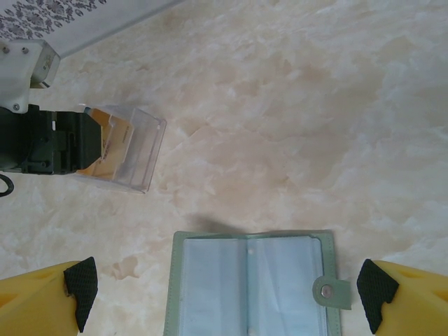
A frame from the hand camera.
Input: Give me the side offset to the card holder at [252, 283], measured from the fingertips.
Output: Right by 2.7 cm
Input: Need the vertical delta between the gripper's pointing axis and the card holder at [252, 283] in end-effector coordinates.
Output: Down by 13.8 cm
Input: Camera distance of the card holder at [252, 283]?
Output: 26.2 cm
